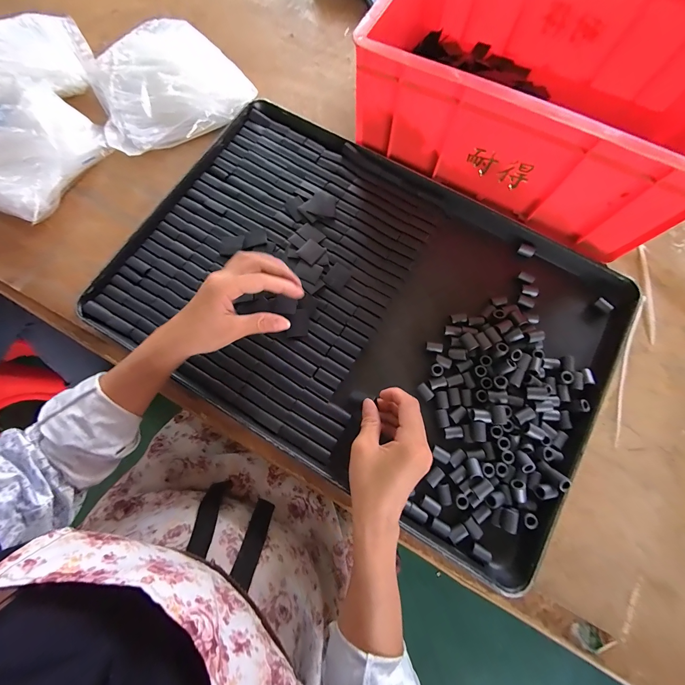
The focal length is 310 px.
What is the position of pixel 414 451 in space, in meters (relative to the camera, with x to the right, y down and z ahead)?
(0.065, 0.098, 0.273)

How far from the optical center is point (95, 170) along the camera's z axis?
44.1cm

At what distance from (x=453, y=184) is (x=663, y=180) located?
0.677 feet

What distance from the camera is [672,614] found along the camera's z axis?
0.317 meters

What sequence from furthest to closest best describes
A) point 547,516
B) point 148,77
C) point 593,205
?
point 148,77 > point 593,205 > point 547,516

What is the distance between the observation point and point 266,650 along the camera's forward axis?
232 mm

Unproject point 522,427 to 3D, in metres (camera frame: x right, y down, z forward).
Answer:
(0.196, 0.092, 0.332)

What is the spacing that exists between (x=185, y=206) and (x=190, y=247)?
0.064 meters

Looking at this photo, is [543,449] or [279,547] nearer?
[543,449]

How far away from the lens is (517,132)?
0.319 meters

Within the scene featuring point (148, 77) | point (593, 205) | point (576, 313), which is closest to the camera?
point (593, 205)

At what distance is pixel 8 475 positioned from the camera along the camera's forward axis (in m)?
0.258

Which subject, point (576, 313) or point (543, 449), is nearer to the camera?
point (543, 449)

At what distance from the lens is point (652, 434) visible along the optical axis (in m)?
0.353

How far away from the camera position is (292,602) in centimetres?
33.0

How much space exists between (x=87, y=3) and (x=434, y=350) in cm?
81.1

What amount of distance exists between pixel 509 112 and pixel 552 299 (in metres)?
0.221

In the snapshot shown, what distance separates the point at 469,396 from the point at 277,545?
0.287 meters

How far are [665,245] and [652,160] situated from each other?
18.6cm

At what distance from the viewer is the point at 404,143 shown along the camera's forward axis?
0.399 m

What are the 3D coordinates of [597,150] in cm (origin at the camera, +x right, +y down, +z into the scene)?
(24.5, -18.5, 29.4)

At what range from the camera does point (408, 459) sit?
271mm

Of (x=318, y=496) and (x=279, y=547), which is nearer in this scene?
(x=279, y=547)
